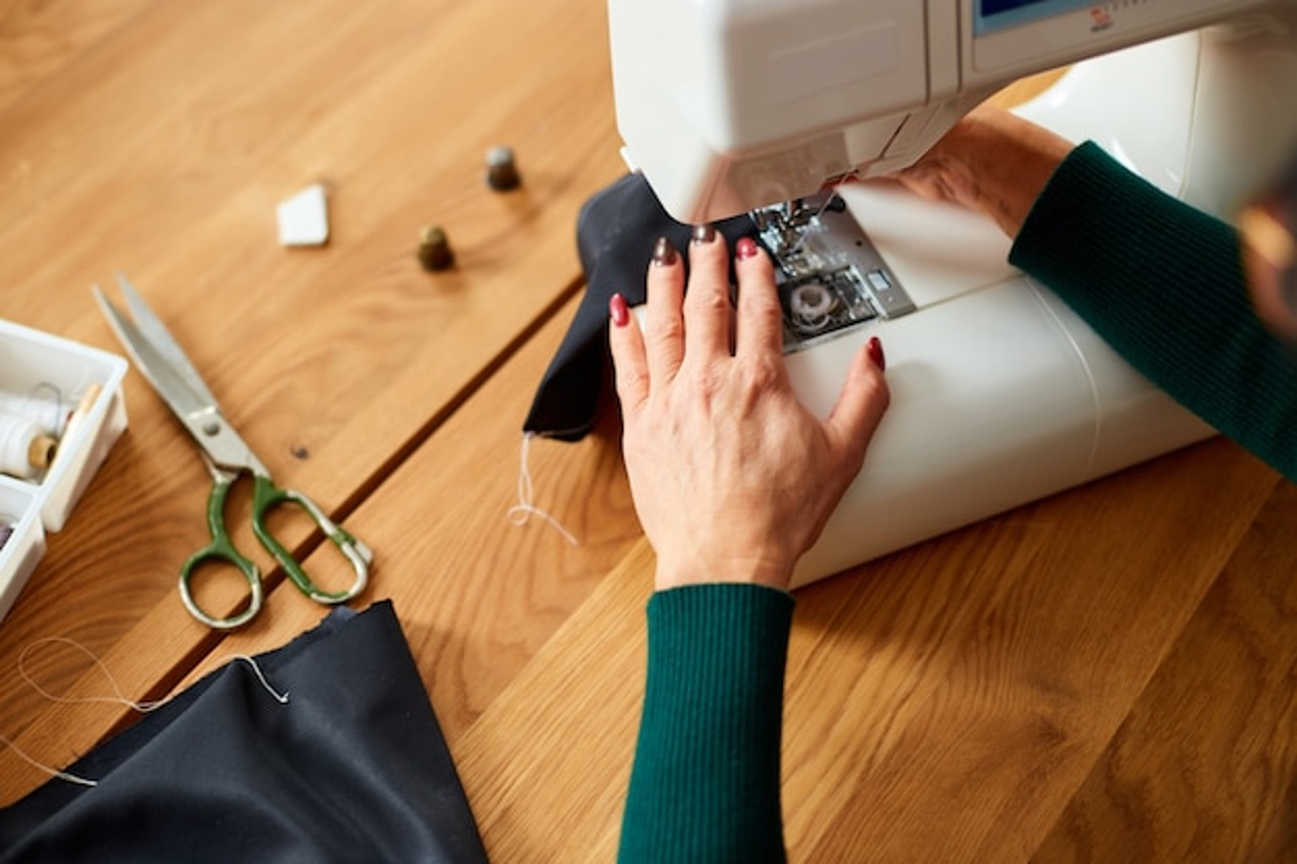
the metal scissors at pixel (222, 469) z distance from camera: 1.146 m
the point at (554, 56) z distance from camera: 1.346 m
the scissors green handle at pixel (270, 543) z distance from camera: 1.117 m
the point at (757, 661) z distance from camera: 0.970 m
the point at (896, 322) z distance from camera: 1.098 m
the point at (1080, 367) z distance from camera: 1.093 m
